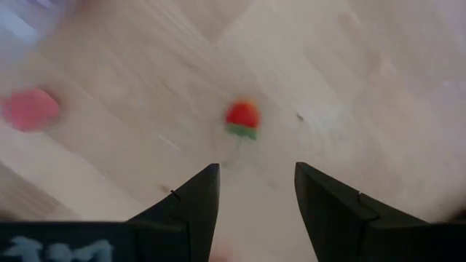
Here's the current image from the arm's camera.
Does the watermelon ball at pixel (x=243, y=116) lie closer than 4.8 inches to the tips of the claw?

Yes.

